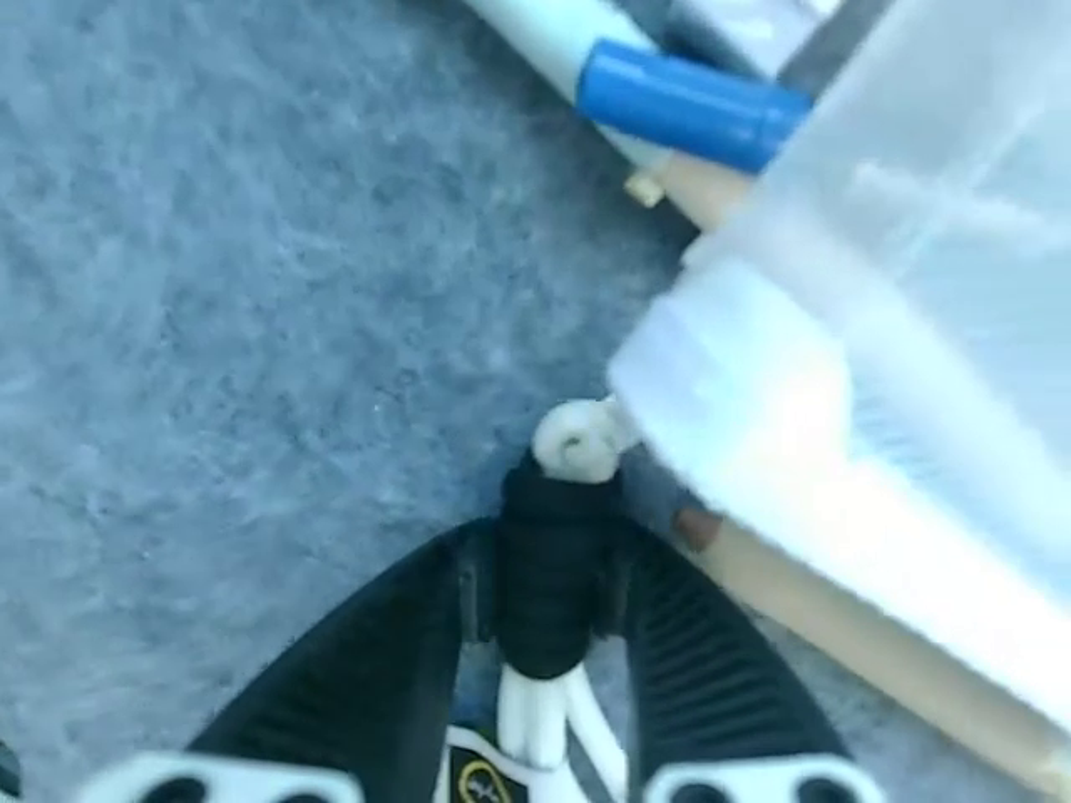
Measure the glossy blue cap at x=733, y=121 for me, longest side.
2.4 cm.

